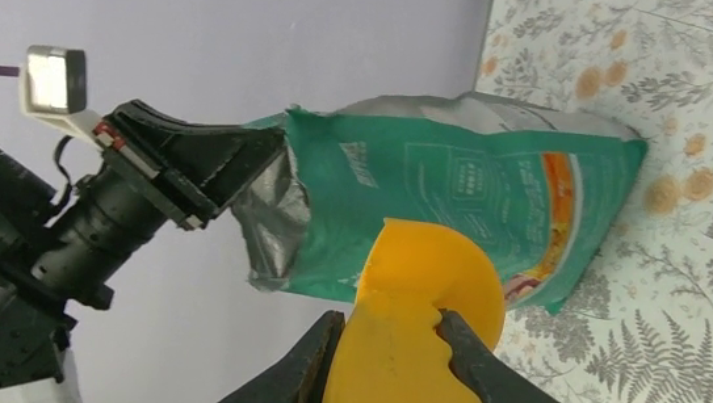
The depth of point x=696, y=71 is 517 mm.
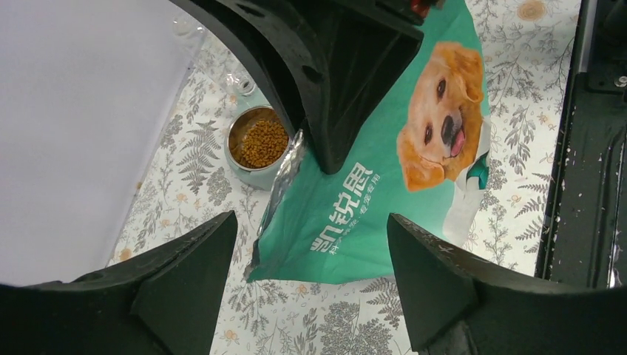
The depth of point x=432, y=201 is 260 mm.
